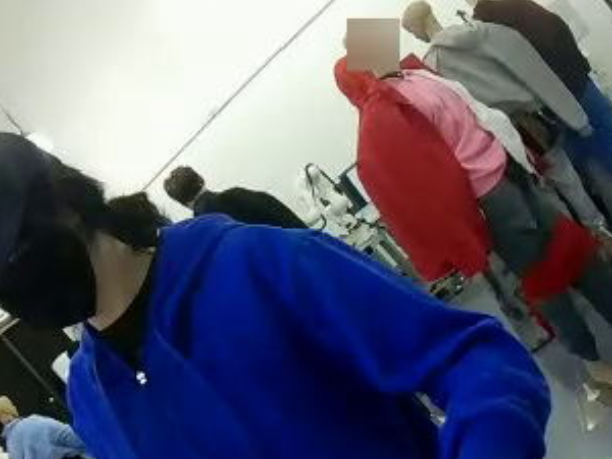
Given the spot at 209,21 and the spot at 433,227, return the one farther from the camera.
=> the spot at 209,21
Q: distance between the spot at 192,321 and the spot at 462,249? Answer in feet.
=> My estimate is 5.6ft.
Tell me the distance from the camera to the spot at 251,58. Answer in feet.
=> About 15.6ft.
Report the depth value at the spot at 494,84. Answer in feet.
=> About 10.1ft.
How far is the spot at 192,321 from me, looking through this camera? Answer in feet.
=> 2.5ft or so.
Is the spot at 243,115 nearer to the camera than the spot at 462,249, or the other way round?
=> The closer one is the spot at 462,249.
